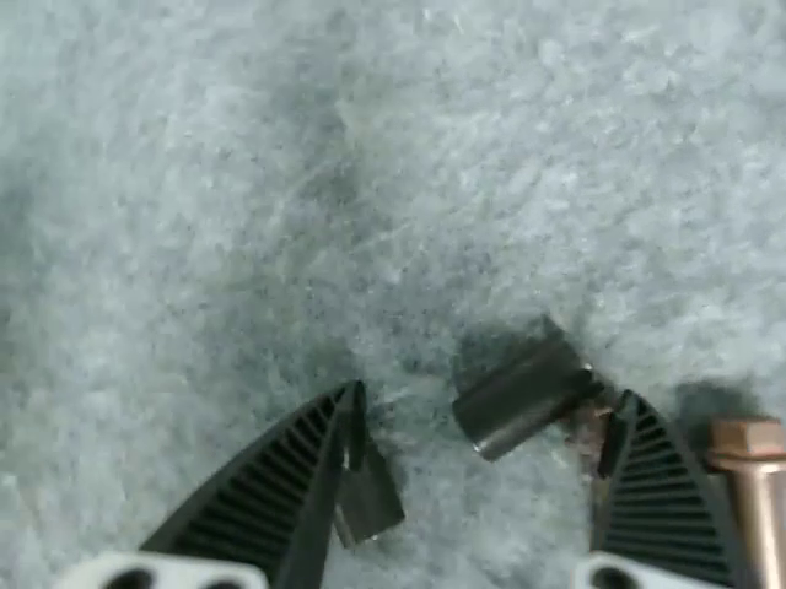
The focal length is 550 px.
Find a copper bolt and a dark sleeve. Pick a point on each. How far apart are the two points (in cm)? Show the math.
Copper bolt: at (742, 473), depth: about 11.4 cm
Dark sleeve: at (522, 390), depth: about 12.8 cm
Offset across the image: about 4.5 cm
Depth offset = 12.8 - 11.4 = 1.4 cm
Total distance = sqrt(offset across the image^2 + depth offset^2) = sqrt(4.5^2 + 1.4^2) = 4.7 cm
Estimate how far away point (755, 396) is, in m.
0.124
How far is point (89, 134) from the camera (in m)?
0.201
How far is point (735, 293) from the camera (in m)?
0.129
